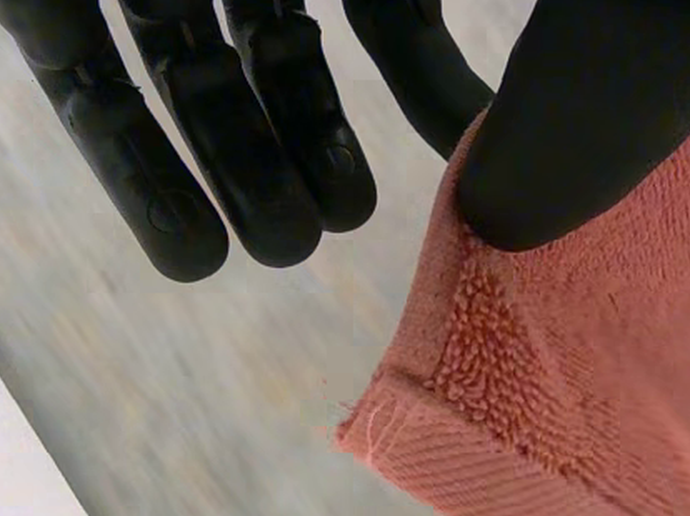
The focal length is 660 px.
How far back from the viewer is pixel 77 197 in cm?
53.3

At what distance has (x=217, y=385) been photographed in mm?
503

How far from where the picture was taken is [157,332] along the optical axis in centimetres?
51.3

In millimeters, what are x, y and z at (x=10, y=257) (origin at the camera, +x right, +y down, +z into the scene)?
(-269, -1, 529)

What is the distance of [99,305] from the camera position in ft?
1.703

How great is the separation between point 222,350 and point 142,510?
13.4 centimetres

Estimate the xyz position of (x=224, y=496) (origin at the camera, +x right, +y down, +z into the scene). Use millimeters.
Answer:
(-91, 180, 489)

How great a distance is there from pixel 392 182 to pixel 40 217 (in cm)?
28.6

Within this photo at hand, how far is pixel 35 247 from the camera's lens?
52.9cm

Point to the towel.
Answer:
(689, 368)

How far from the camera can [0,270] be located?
52.8cm

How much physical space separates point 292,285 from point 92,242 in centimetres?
16.6

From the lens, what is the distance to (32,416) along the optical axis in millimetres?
511

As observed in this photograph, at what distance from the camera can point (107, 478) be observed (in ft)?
1.633

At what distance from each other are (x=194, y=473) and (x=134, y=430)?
0.189 feet
